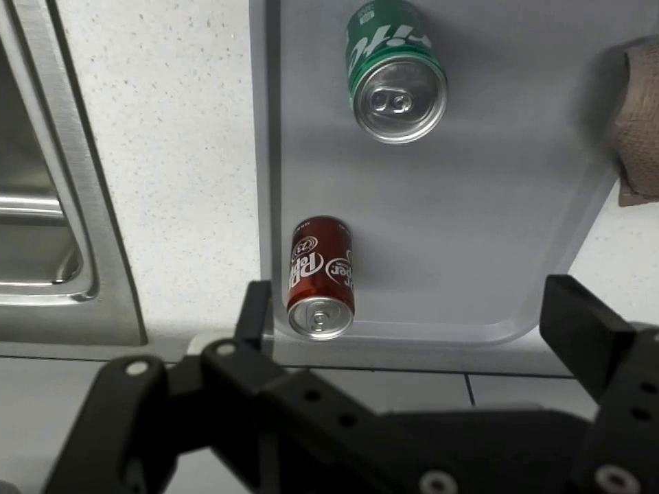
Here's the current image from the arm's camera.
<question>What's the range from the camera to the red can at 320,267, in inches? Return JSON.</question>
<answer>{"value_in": 16.4}</answer>
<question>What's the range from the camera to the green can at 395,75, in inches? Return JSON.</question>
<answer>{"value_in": 10.9}</answer>
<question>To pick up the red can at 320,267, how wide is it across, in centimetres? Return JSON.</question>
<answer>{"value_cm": 5.3}</answer>
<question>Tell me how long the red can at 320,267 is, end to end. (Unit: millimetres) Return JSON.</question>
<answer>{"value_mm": 114}</answer>
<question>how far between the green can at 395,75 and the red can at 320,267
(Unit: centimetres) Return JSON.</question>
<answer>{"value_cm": 18.5}</answer>
